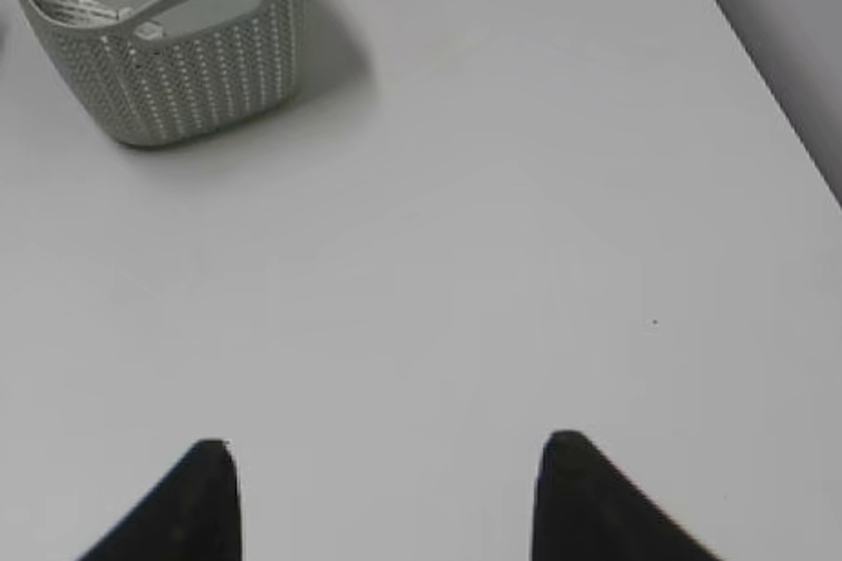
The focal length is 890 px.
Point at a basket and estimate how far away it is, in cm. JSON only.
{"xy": [205, 61], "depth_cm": 45.1}
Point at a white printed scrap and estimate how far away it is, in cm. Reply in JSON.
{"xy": [84, 4], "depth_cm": 52.0}
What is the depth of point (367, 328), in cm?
41.4
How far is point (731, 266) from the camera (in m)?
0.42
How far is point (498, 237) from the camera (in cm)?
44.3
